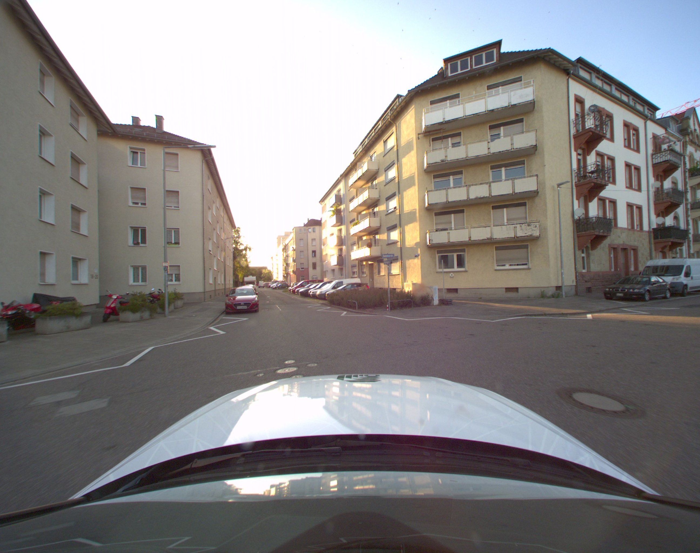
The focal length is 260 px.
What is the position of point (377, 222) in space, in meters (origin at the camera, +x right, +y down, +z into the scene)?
(2.17, -5.03, 25.67)

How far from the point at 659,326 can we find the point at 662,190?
87.4 ft

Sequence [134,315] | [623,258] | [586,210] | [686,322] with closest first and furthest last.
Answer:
[686,322] < [134,315] < [586,210] < [623,258]

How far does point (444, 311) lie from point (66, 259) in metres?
18.8

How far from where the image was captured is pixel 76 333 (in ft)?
28.5

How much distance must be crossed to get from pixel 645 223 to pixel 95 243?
42515 millimetres

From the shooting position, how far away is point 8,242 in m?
9.69

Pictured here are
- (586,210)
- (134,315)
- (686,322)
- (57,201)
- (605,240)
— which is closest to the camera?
(686,322)

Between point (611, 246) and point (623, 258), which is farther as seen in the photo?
point (623, 258)

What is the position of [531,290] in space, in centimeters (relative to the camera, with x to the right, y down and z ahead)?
(1167, 101, 1725)

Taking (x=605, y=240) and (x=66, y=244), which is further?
(x=605, y=240)

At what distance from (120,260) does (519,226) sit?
28931 mm

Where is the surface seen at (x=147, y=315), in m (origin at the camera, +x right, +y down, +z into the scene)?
(-9.50, 1.84, 11.96)

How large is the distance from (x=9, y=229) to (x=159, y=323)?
20.1 ft

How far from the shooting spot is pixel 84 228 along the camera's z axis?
15.2 m

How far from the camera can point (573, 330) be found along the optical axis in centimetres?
730

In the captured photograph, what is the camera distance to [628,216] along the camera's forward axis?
22.0 metres

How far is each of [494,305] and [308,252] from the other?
66145 millimetres

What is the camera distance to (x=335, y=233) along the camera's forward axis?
3925 cm

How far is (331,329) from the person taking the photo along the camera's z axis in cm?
839

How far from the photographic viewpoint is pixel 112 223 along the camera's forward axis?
20.2 meters

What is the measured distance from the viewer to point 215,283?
3024cm

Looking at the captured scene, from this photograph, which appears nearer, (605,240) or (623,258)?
(605,240)
